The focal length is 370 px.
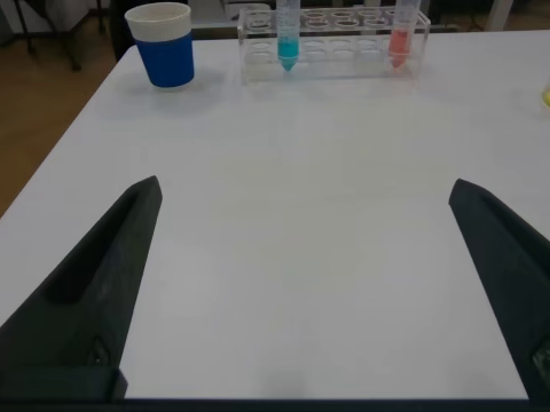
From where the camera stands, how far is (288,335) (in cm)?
23.9

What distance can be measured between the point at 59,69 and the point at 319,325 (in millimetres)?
2678

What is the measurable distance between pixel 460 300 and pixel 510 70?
16.28 inches

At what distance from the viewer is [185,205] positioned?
0.33 m

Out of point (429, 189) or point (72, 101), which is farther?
point (72, 101)

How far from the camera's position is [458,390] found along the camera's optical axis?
0.21m

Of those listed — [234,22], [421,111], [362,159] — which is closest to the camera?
[362,159]

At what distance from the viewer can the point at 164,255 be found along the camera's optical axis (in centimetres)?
28.8

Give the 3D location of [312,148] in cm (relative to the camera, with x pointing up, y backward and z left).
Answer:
(6.0, -38.6, -3.9)

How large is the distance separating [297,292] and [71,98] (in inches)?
86.72

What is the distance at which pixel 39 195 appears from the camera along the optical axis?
34.3 cm

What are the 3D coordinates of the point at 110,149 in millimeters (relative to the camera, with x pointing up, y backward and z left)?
(60, -392, 174)

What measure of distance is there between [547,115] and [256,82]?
35.2 centimetres

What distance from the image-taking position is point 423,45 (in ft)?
1.58

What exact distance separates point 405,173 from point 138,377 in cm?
27.9

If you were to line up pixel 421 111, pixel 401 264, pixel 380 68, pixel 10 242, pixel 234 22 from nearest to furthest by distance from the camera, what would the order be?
pixel 401 264 < pixel 10 242 < pixel 421 111 < pixel 380 68 < pixel 234 22

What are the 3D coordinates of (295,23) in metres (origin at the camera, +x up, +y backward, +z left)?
(0.223, -0.449, -0.024)

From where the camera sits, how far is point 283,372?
8.74 inches

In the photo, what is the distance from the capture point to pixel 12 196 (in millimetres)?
1452

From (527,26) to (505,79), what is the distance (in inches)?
113.88

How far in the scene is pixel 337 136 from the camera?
0.40 m

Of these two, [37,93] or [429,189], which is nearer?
[429,189]
